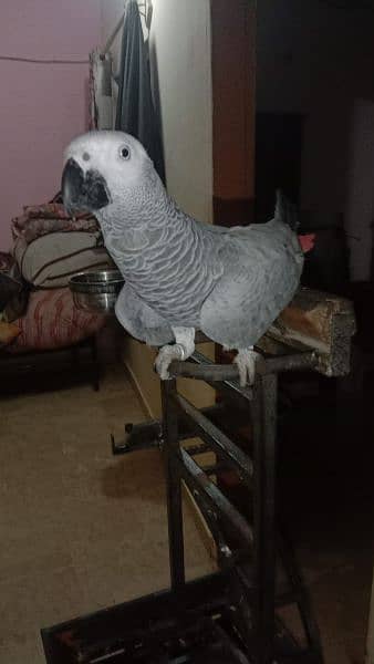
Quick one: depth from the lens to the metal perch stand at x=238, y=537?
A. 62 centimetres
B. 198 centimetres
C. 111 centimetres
A. 62 centimetres
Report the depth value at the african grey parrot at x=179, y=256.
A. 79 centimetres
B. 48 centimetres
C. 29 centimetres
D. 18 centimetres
B. 48 centimetres
